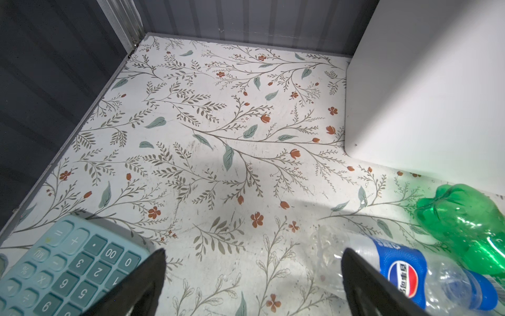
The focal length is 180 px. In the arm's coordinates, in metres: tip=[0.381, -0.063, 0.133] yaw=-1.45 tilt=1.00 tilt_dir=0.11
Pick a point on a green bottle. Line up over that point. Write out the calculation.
Green bottle: at (461, 217)
Going straight down, the gripper lands at: (249, 266)
Offset right in the image ~ 0.208 m
Offset up in the image ~ 0.035 m
Image right, in the arm's axes = (cos(yaw), sin(yaw)) = (cos(-1.45), sin(-1.45)) = (0.121, -0.993)
Image up, in the arm's axes = (-sin(yaw), cos(yaw)) = (0.993, 0.121)
Move = offset right * image right + offset up * image up = 0.208 * (0.121, -0.993) + 0.035 * (0.993, 0.121) = (0.060, -0.202) m
Target = tip + move = (0.381, -0.063) + (0.060, -0.202) = (0.441, -0.265) m
Distance to move = sqrt(0.060**2 + (-0.202)**2) = 0.211 m
Lined up to begin with (within 0.02 m)? 0.211 >= 0.02, so no
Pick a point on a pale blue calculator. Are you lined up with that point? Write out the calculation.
Pale blue calculator: at (79, 259)
Going straight down, the gripper lands at: (249, 266)
Offset right in the image ~ -0.173 m
Offset up in the image ~ 0.006 m
Image right, in the arm's axes = (cos(yaw), sin(yaw)) = (cos(-1.45), sin(-1.45)) = (0.121, -0.993)
Image up, in the arm's axes = (-sin(yaw), cos(yaw)) = (0.993, 0.121)
Move = offset right * image right + offset up * image up = -0.173 * (0.121, -0.993) + 0.006 * (0.993, 0.121) = (-0.015, 0.173) m
Target = tip + move = (0.381, -0.063) + (-0.015, 0.173) = (0.366, 0.110) m
Distance to move = sqrt((-0.015)**2 + 0.173**2) = 0.174 m
Lined up (within 0.02 m)? 0.174 >= 0.02, so no
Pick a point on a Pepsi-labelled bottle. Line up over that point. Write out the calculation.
Pepsi-labelled bottle: at (446, 289)
Going straight down, the gripper lands at: (249, 266)
Offset right in the image ~ 0.168 m
Offset up in the image ~ -0.018 m
Image right, in the arm's axes = (cos(yaw), sin(yaw)) = (cos(-1.45), sin(-1.45)) = (0.121, -0.993)
Image up, in the arm's axes = (-sin(yaw), cos(yaw)) = (0.993, 0.121)
Move = offset right * image right + offset up * image up = 0.168 * (0.121, -0.993) + (-0.018) * (0.993, 0.121) = (0.002, -0.169) m
Target = tip + move = (0.381, -0.063) + (0.002, -0.169) = (0.383, -0.232) m
Distance to move = sqrt(0.002**2 + (-0.169)**2) = 0.169 m
Lined up to begin with (within 0.02 m)? 0.169 >= 0.02, so no
